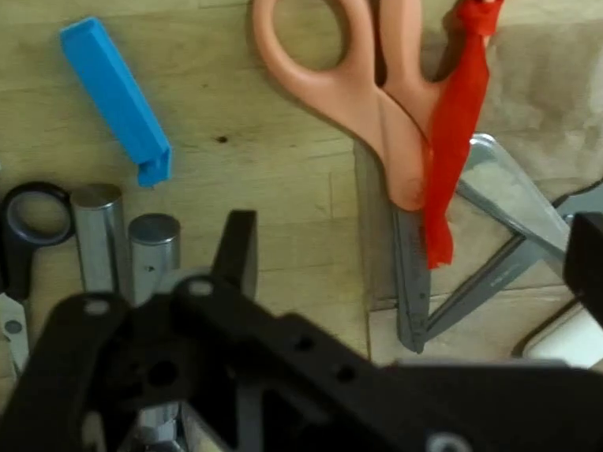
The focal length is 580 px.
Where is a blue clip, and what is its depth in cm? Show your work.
Pixel: (115, 96)
Opposite edges: (74, 23), (165, 180)
Apparent size = √((165 − 74)² + (180 − 23)²) = 181 px
Actual size ≈ 6.3 cm
Depth = focal length × actual size ÷ apparent size = 580 × 6.3 ÷ 181 = 20.2 cm
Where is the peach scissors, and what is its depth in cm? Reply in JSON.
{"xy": [397, 145], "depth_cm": 22.3}
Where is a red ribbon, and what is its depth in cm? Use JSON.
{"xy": [458, 113], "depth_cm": 21.0}
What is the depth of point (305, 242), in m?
0.251
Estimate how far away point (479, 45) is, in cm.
20.2
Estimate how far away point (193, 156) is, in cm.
22.8
